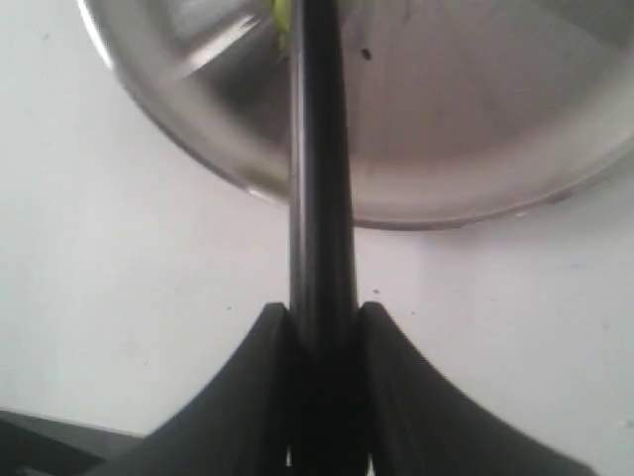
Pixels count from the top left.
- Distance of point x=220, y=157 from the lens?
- Roughly 19.5 centimetres
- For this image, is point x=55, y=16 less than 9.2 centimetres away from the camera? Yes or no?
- No
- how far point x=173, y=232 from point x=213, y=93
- Roughly 6.0 centimetres
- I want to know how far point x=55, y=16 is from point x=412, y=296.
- Roughly 19.4 centimetres
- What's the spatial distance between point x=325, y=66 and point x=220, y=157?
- Roughly 9.0 centimetres
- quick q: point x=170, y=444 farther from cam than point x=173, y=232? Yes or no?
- No
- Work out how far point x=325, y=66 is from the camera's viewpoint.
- Roughly 11.6 centimetres
